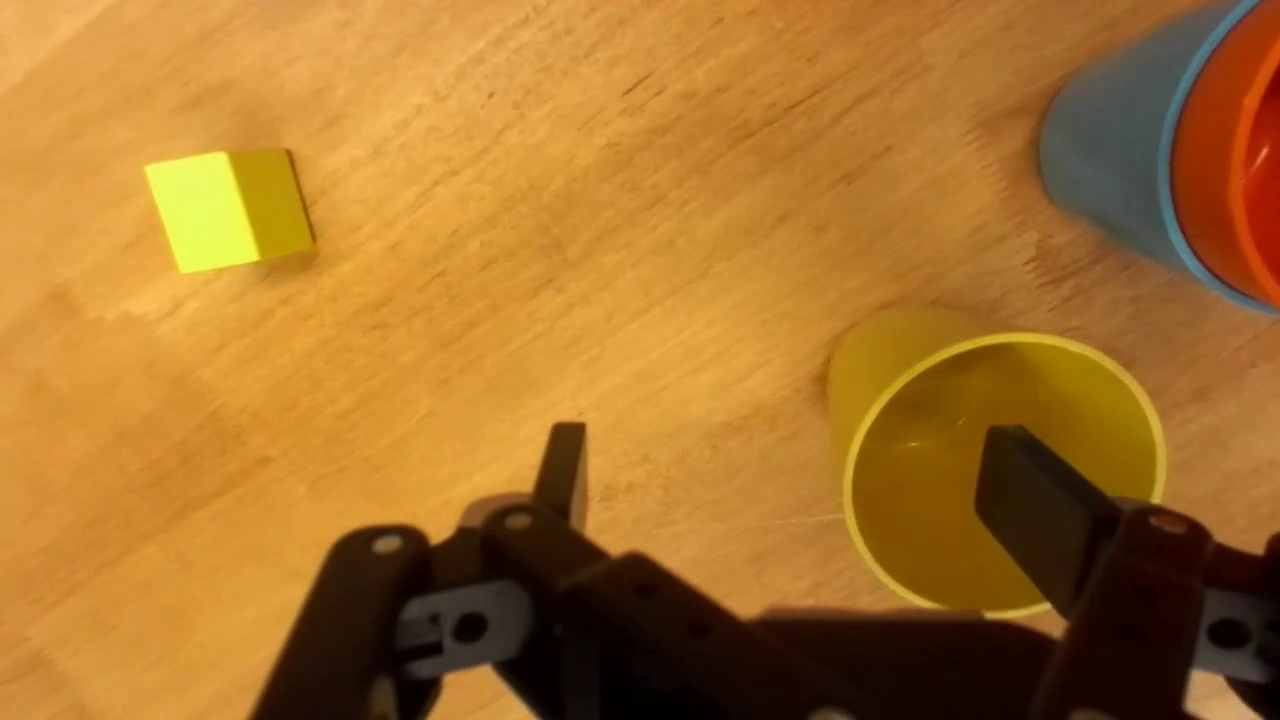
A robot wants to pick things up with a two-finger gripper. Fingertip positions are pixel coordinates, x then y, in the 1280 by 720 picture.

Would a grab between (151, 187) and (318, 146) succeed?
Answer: Yes

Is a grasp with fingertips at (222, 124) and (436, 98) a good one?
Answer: No

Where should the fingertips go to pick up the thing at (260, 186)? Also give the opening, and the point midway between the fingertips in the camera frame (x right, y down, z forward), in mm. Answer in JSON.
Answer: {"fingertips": [[144, 213], [347, 189]], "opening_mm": 73, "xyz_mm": [-135, -55, 249]}

